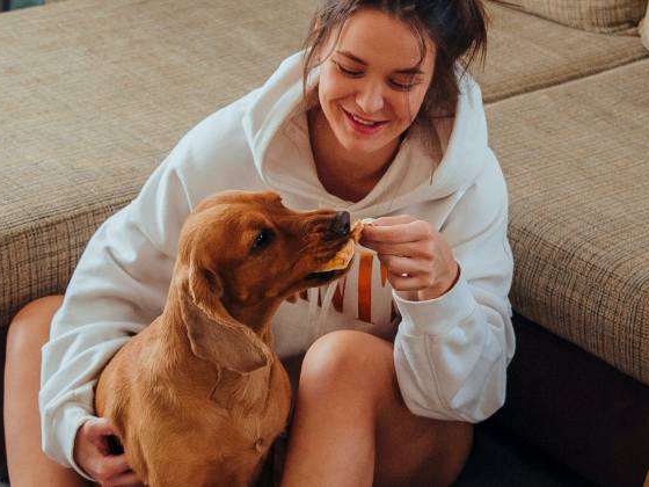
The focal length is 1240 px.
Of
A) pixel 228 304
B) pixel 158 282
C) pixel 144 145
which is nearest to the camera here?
pixel 228 304

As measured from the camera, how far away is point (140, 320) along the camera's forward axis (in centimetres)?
181

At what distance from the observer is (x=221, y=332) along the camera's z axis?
54.8 inches

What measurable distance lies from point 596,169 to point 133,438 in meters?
1.02

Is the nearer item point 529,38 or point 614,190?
point 614,190

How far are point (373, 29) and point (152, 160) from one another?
0.70 meters

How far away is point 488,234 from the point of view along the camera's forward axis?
5.83 ft

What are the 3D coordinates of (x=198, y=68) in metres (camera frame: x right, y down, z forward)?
(-0.26, -0.36, 2.54)

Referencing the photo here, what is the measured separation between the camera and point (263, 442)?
157 centimetres

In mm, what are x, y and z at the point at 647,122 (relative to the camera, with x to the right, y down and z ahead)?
(614, -231, 2347)

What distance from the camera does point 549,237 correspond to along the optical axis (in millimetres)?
1942

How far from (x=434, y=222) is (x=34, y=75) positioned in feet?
3.48

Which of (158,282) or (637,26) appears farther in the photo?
(637,26)

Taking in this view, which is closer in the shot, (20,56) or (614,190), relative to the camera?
(614,190)

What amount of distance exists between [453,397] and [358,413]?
135mm

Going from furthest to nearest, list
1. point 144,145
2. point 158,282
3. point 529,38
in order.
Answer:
point 529,38 > point 144,145 > point 158,282

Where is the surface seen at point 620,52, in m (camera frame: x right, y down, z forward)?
(0.64, -0.41, 2.67)

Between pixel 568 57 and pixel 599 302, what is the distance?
926 mm

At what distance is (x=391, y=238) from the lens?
1.53 metres

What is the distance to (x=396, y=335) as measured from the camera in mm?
1732

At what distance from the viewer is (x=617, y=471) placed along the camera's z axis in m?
1.95

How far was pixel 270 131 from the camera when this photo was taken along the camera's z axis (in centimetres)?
176

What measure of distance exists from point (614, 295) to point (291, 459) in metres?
0.55
